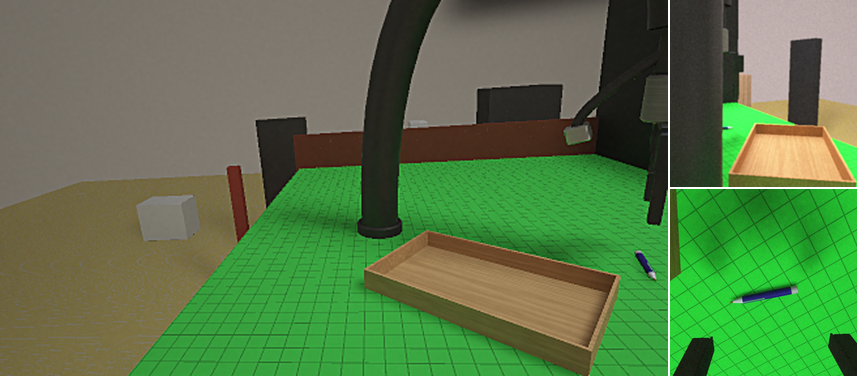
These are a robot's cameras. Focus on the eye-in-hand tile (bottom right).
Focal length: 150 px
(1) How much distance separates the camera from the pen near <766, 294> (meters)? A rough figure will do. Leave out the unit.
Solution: 0.19
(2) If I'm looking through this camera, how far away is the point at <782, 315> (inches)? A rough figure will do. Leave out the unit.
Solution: 9
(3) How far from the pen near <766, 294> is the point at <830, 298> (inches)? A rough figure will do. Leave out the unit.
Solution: 3
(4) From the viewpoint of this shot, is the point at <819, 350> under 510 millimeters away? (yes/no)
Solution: yes
